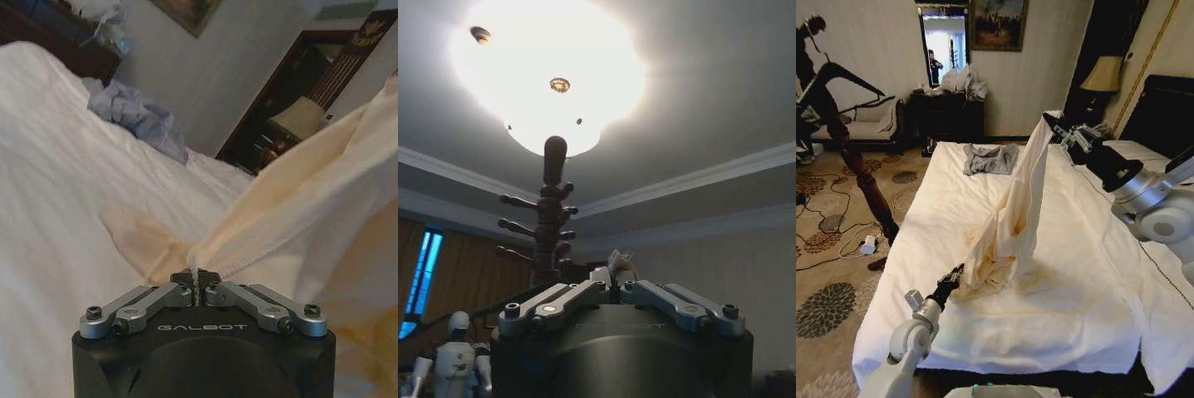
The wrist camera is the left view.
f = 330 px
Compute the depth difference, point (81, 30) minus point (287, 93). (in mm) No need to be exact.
-1116
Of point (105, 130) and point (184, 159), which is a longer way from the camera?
point (184, 159)
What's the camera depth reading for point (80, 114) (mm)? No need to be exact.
850
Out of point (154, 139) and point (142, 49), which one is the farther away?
point (142, 49)
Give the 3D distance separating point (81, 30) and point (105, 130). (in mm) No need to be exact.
2247
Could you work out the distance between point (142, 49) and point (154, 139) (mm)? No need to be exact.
2560
